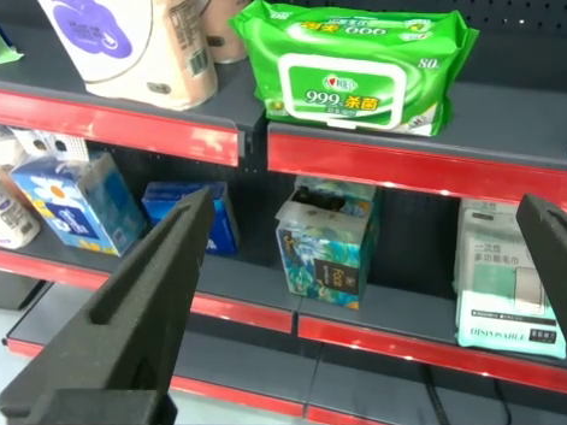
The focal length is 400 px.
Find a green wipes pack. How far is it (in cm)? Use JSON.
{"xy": [356, 68], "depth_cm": 34.4}
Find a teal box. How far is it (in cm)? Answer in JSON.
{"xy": [76, 190], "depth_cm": 64.3}
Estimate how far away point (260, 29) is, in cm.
34.5
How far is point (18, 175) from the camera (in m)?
0.664
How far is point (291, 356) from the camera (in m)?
0.982
